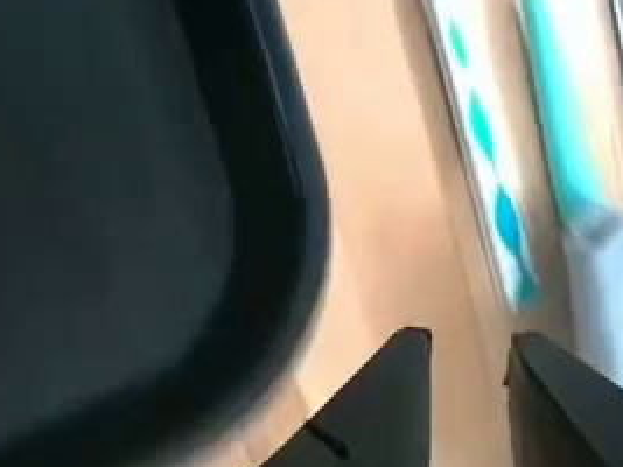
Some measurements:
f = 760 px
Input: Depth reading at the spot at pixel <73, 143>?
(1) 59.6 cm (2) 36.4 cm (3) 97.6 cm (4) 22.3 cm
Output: (4) 22.3 cm
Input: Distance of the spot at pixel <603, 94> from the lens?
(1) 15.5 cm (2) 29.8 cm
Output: (2) 29.8 cm
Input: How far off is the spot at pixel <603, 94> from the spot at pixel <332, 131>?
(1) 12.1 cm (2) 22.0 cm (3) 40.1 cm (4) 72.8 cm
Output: (1) 12.1 cm
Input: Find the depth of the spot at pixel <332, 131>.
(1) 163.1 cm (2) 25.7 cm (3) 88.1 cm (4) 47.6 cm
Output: (2) 25.7 cm
